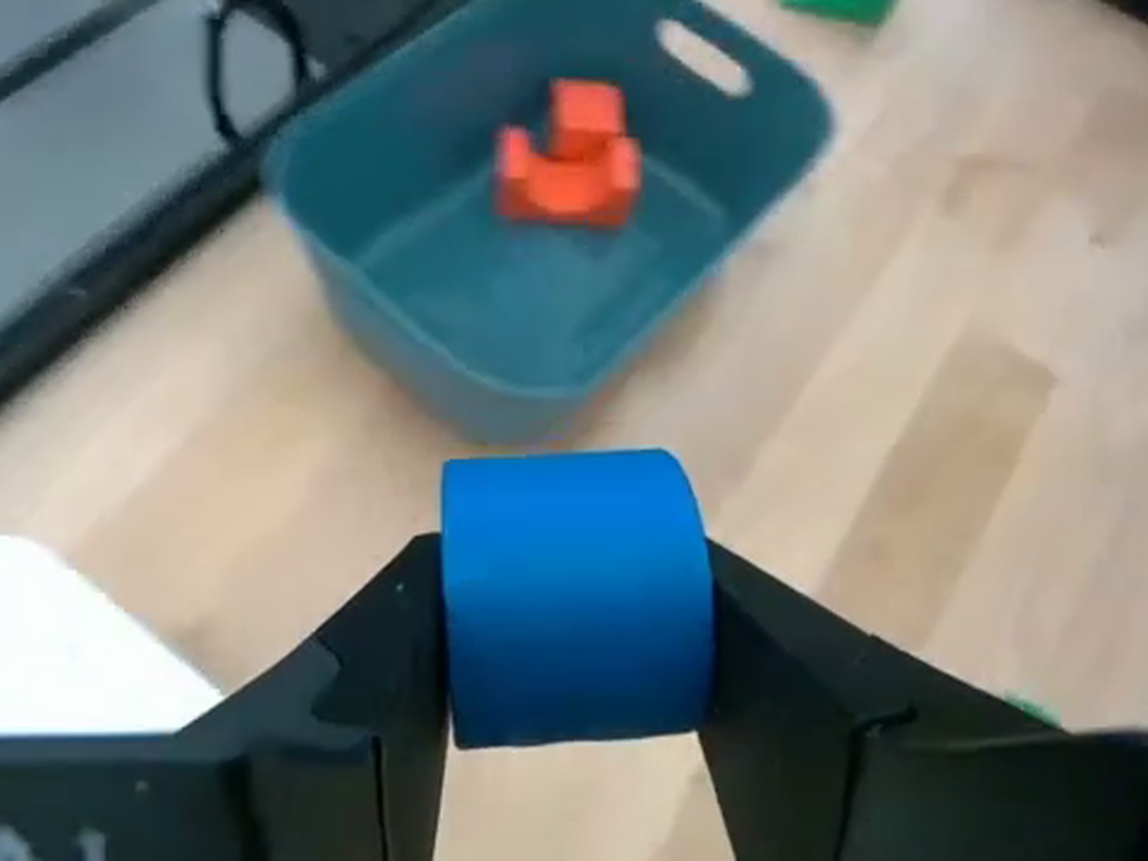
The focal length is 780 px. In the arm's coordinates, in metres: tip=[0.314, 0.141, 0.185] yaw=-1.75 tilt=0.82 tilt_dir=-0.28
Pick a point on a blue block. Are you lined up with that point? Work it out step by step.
Blue block: pixel (577, 596)
Where the gripper would land, going straight down: (565, 573)
Gap right in the picture ≈ -0.003 m
Gap up in the picture ≈ -0.010 m
Picture right, in the arm's axes = (cos(yaw), sin(yaw)) = (cos(-1.75), sin(-1.75)) = (-0.178, -0.984)
Picture up, in the arm's axes = (-sin(yaw), cos(yaw)) = (0.984, -0.178)
Move = gap right · picture right + gap up · picture up = -0.003 · (-0.178, -0.984) + (-0.010) · (0.984, -0.178) = (-0.009, 0.005) m
Goal = tip + move = (0.314, 0.141) + (-0.009, 0.005) = (0.305, 0.146) m
Distance to move = √((-0.009)² + 0.005²) = 0.010 m
Lined up (within 0.02 m)? 0.010 < 0.02, so yes
